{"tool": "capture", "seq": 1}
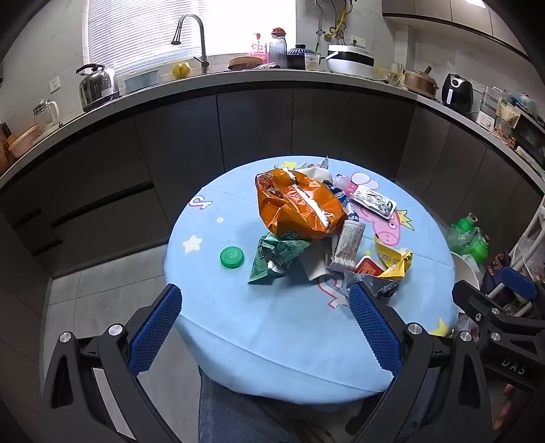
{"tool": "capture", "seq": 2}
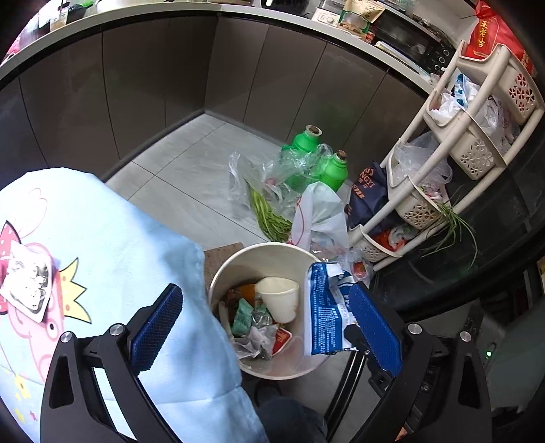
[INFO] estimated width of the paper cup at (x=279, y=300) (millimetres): 75
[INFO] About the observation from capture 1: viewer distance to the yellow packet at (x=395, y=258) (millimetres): 269
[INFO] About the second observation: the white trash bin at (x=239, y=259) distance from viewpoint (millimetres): 298
